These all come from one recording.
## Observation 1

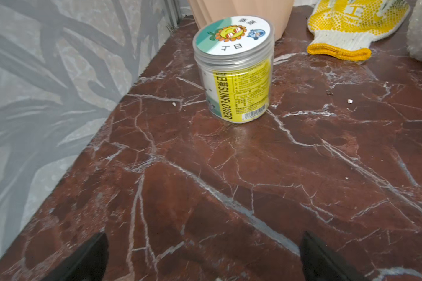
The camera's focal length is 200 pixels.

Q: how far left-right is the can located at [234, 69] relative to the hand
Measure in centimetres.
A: Right: 3.0 cm.
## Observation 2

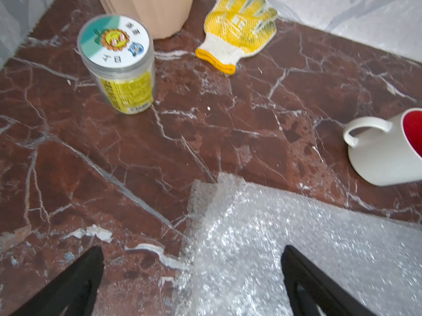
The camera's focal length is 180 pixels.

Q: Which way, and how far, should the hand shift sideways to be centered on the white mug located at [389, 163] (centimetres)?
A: Right: 26.8 cm.
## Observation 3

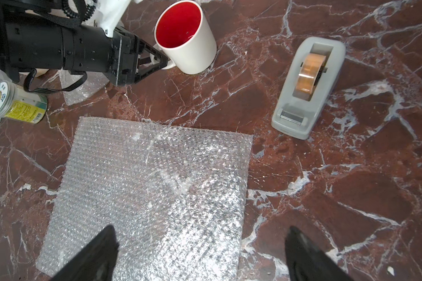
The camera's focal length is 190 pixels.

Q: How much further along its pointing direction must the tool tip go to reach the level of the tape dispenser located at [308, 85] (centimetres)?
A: 16.8 cm.
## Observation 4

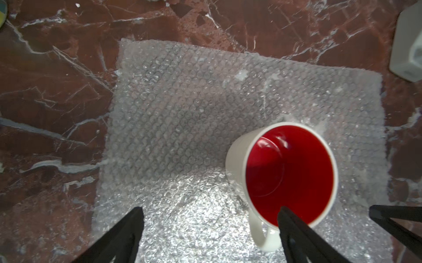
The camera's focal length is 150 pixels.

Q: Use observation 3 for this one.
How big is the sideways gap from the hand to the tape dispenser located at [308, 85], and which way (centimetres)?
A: Right: 13.1 cm.
